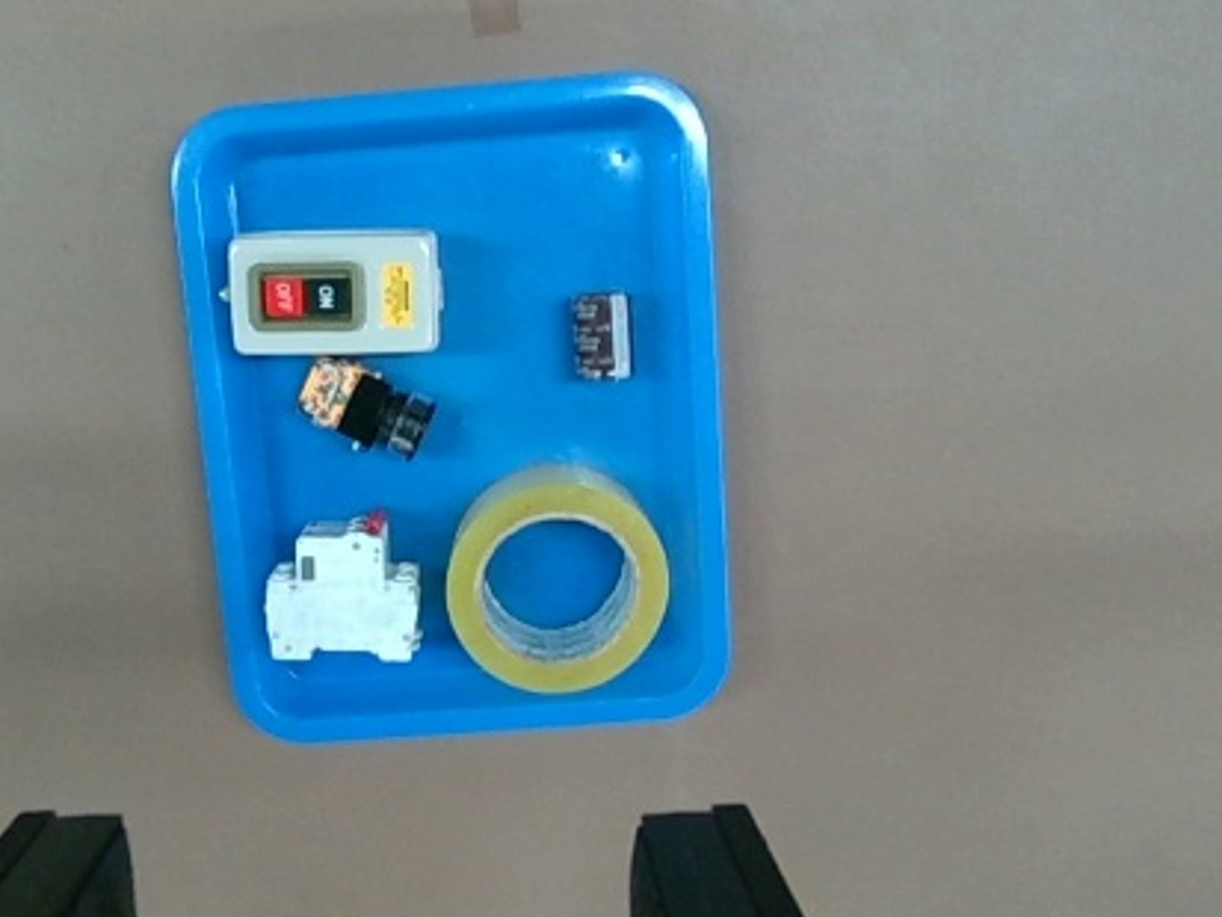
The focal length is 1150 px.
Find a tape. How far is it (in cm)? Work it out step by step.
Pixel: (581, 655)
Endpoints: (557, 465), (557, 690)
Size in pixels = 690 - 465 = 225 px
True size: about 11.5 cm
Depth = focal length * true size / size in pixels = 1150 * 11.5 / 225 = 58.8 cm
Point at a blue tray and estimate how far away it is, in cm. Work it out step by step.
Pixel: (554, 187)
Endpoints: (434, 90), (480, 727)
Size in pixels = sqrt((480 - 434)^2 + (727 - 90)^2) = 639 px
True size: about 33.2 cm
Depth = focal length * true size / size in pixels = 1150 * 33.2 / 639 = 59.7 cm
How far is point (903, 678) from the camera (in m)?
0.64
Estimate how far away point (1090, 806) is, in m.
0.65
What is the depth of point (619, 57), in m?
0.58
